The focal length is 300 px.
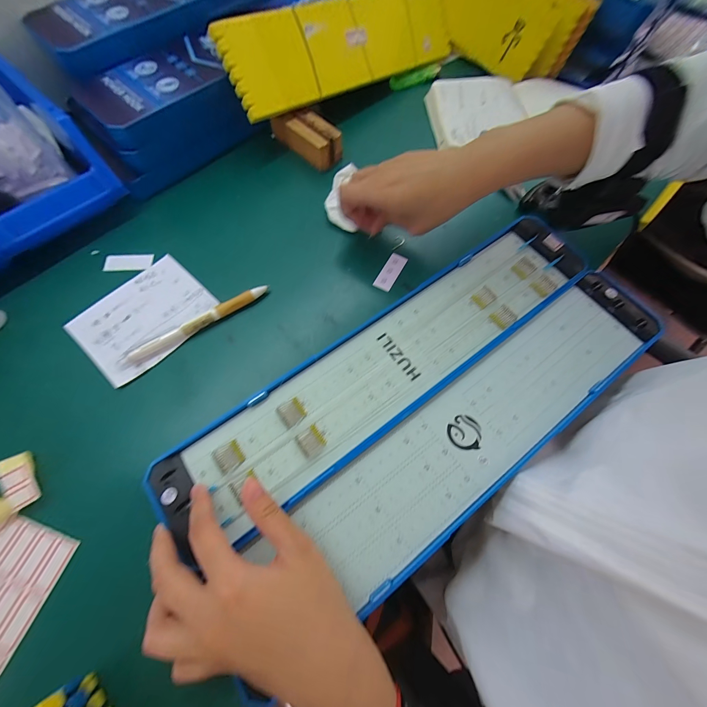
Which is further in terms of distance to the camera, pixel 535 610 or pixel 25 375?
pixel 25 375

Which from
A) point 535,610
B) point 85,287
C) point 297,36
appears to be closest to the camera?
point 535,610

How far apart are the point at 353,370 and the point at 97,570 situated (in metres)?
0.242

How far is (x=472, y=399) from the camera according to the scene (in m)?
0.263

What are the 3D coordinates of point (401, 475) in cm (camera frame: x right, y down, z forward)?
(3.8, 9.8, 23.8)

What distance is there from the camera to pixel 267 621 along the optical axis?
0.541ft

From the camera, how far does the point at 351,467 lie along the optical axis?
0.786ft

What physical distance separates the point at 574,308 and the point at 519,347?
79 millimetres

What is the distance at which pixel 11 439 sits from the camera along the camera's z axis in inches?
9.71

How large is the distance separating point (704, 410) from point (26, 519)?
49.0 cm

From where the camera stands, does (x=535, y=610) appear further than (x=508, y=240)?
No

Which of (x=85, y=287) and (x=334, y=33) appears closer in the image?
(x=85, y=287)

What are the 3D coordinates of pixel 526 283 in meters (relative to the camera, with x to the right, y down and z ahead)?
(0.179, -0.073, 0.308)

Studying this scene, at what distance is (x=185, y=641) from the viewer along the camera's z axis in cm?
16.6

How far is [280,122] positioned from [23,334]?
0.361 meters

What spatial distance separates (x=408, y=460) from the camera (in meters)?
0.242

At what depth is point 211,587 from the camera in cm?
17.0

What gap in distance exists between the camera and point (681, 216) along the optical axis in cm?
59.9

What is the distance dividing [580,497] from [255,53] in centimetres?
50.0

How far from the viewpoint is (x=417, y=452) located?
0.245 metres

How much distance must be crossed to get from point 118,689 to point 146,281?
1.037 ft

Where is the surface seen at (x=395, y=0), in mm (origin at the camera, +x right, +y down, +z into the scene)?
(58, -490, 412)

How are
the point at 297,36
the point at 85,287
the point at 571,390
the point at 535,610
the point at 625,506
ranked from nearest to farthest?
the point at 625,506 < the point at 535,610 < the point at 571,390 < the point at 85,287 < the point at 297,36
